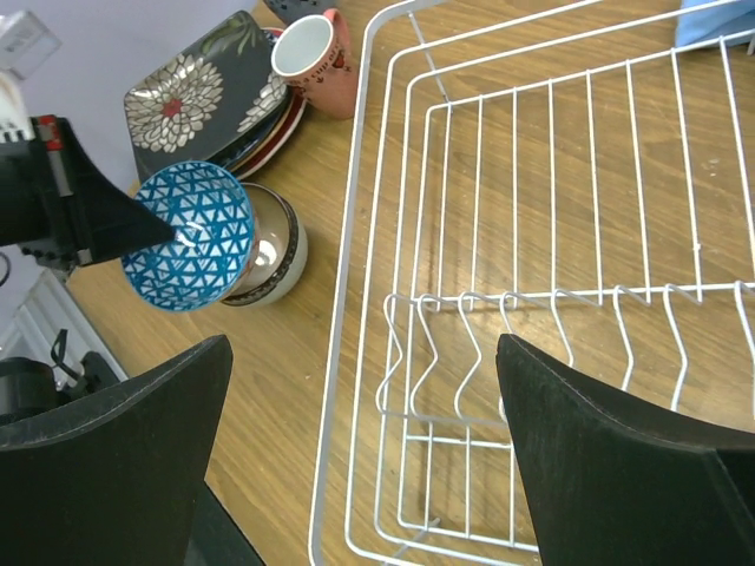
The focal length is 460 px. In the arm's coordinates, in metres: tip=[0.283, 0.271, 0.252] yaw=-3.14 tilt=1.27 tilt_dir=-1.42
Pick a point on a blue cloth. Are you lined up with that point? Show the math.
Blue cloth: at (729, 18)
Where the gripper would land if lowered straight down: (504, 411)
Error right in the picture ≈ 0.196 m
Error up in the picture ≈ 0.262 m
Picture right, in the arm's axes = (cos(yaw), sin(yaw)) = (cos(-3.14), sin(-3.14)) = (-1.000, -0.002)
Picture up, in the arm's axes = (-sin(yaw), cos(yaw)) = (0.002, -1.000)
Move = error right × picture right + error up × picture up = 0.196 × (-1.000, -0.002) + 0.262 × (0.002, -1.000) = (-0.195, -0.262) m
Target = tip + move = (0.283, 0.271) + (-0.195, -0.262) = (0.088, 0.009) m
Length of the move = √((-0.195)² + (-0.262)²) = 0.327 m
Lined up (within 0.02 m)? 0.327 ≥ 0.02, so no
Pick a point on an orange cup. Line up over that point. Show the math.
Orange cup: at (313, 61)
Where the gripper would land if lowered straight down: (504, 411)
Error right in the picture ≈ -0.138 m
Error up in the picture ≈ 0.337 m
Picture right, in the arm's axes = (cos(yaw), sin(yaw)) = (cos(-3.14), sin(-3.14)) = (-1.000, -0.002)
Picture up, in the arm's axes = (-sin(yaw), cos(yaw)) = (0.002, -1.000)
Move = error right × picture right + error up × picture up = -0.138 × (-1.000, -0.002) + 0.337 × (0.002, -1.000) = (0.139, -0.337) m
Target = tip + move = (0.283, 0.271) + (0.139, -0.337) = (0.422, -0.066) m
Length of the move = √(0.139² + (-0.337)²) = 0.365 m
Lined up already (within 0.02 m)? 0.365 ≥ 0.02, so no
